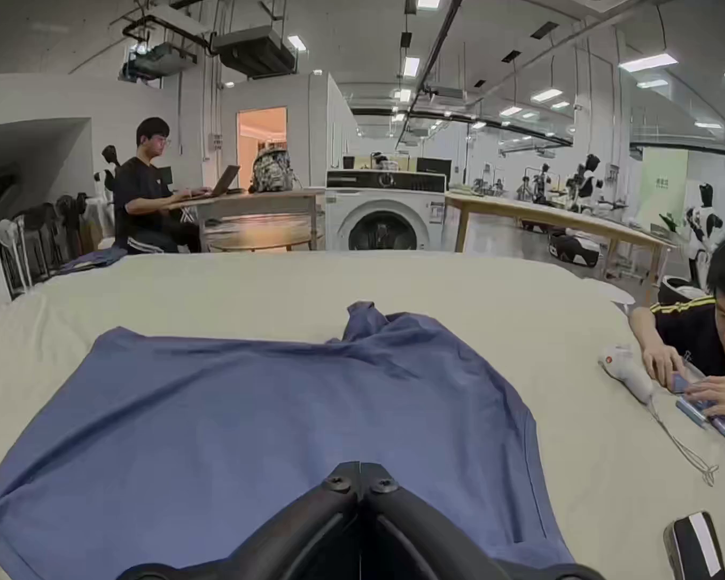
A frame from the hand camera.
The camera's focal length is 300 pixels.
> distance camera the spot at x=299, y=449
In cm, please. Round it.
About 28 centimetres from the camera.
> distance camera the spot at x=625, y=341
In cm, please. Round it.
About 50 centimetres from the camera.
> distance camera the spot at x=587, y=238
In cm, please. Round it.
About 356 centimetres from the camera.
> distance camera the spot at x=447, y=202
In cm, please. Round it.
About 148 centimetres from the camera.
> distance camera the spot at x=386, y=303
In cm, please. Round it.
About 62 centimetres from the camera.
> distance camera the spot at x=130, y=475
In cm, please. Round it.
About 21 centimetres from the camera.
